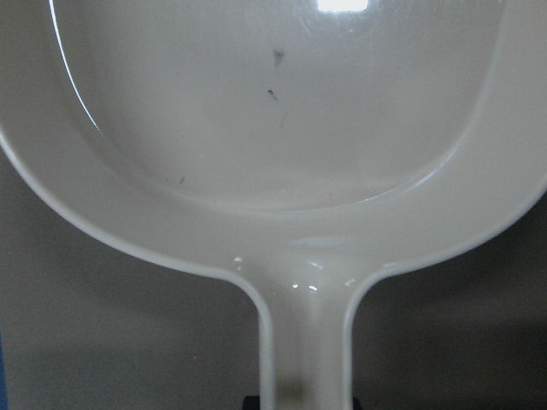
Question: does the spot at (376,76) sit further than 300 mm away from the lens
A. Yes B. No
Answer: B.

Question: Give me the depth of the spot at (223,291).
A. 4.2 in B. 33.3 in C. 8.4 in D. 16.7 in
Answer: C.

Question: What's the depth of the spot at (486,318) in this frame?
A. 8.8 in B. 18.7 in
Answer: A.

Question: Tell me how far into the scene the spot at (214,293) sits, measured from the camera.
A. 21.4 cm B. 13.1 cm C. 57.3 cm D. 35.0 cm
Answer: A.

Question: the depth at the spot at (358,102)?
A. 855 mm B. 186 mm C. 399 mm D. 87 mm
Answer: B.

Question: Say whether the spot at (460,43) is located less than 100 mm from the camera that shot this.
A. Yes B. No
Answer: B.

